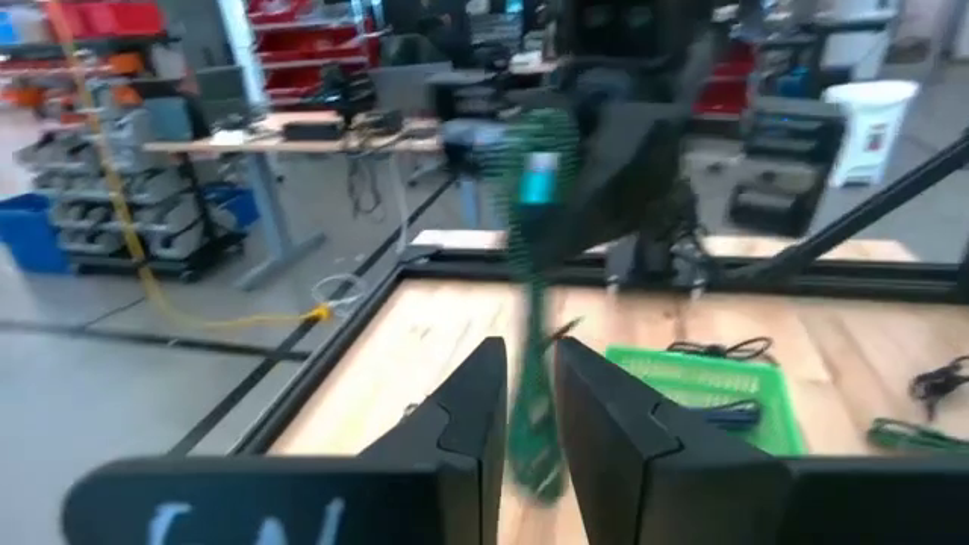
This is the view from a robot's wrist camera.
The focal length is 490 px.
How far is the green basket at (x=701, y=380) laterally from where the fingertips are, in metres? Answer: Something like 0.192 m right.
Is the green basket beyond where the jaws end up after a 0.2 m advance along their pointing direction? (Y/N) Answer: Y.
